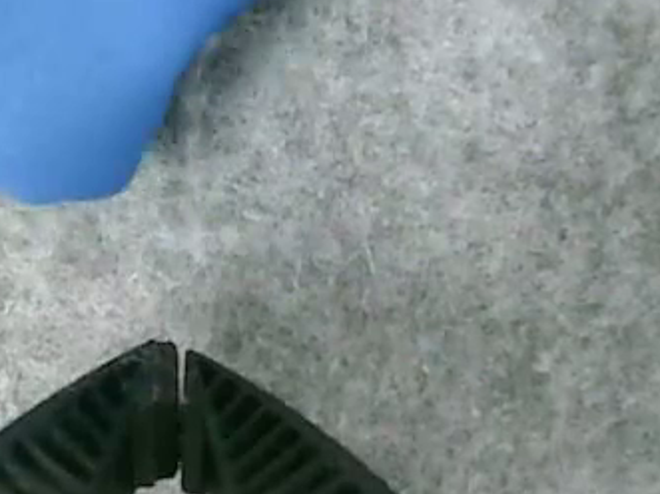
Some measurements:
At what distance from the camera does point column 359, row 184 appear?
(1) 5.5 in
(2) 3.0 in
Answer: 1
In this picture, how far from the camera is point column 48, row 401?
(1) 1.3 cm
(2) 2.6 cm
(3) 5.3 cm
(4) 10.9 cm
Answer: 4
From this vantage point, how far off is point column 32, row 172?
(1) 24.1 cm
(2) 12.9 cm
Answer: 2
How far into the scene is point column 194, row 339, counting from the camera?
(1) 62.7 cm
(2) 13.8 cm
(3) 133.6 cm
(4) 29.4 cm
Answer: 2
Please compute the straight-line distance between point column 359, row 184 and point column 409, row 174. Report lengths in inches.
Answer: 0.3 in.
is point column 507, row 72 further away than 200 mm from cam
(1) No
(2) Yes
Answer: 1
